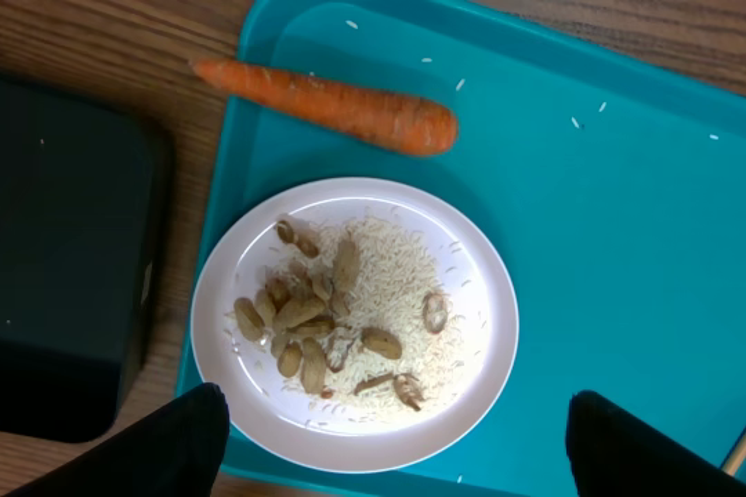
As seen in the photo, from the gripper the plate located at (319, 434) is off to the left.
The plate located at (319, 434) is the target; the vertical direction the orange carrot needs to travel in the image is down.
